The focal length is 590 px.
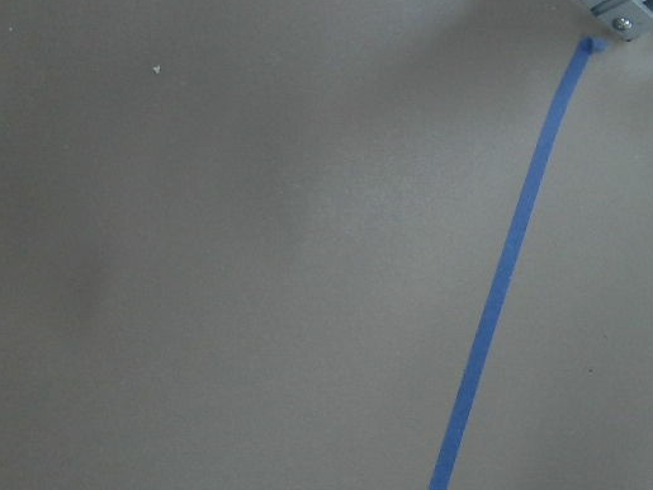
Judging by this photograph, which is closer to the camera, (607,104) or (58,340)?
(58,340)

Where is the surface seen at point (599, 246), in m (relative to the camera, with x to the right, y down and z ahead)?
(0.151, 0.001, 0.322)

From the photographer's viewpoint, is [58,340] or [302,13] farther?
[302,13]

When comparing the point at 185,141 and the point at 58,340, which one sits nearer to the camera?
the point at 58,340

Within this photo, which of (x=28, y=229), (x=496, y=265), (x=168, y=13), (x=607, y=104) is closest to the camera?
(x=28, y=229)

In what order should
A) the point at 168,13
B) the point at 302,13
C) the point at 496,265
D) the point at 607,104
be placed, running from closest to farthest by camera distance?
the point at 168,13
the point at 302,13
the point at 496,265
the point at 607,104

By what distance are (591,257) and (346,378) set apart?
0.518ft

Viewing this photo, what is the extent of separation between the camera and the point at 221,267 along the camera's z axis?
0.791 feet

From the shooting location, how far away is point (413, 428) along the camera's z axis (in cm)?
27.2

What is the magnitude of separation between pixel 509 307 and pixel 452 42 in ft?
0.446

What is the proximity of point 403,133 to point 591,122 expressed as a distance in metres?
0.122

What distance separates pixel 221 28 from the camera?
0.806ft

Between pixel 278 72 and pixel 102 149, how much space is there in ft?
0.263

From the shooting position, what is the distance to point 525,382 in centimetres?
29.8

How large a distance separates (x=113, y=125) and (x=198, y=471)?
0.455 ft

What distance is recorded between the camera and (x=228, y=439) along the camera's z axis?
239 millimetres

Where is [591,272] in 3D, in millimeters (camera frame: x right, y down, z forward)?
(145, 15, 319)

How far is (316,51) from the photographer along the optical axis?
26.2cm

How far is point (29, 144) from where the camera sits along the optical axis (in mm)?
216

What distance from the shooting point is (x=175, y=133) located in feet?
0.776

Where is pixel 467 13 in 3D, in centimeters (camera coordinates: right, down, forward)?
(7.1, -11.7, 29.5)

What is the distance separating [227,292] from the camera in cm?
24.2

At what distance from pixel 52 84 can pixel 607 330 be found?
11.67 inches
